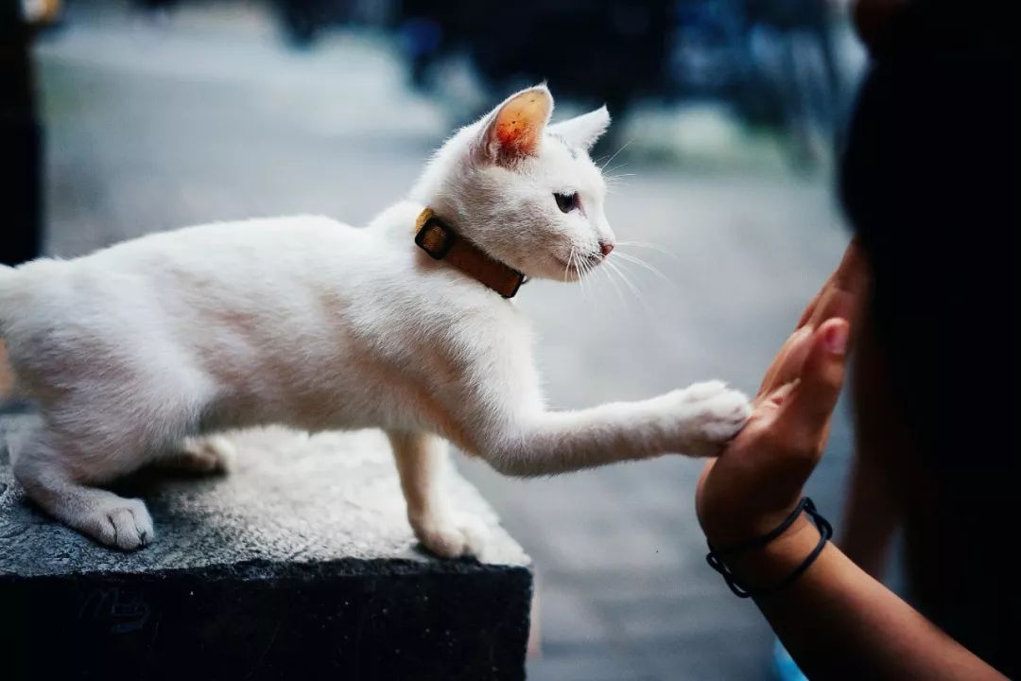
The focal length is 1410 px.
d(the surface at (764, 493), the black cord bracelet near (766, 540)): 0.028 m
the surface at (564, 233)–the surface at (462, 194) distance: 0.057 m
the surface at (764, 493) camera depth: 0.621 m
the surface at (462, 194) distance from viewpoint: 0.711 m
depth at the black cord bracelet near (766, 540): 0.637 m
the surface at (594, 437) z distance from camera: 0.650 m
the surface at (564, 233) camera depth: 0.697 m
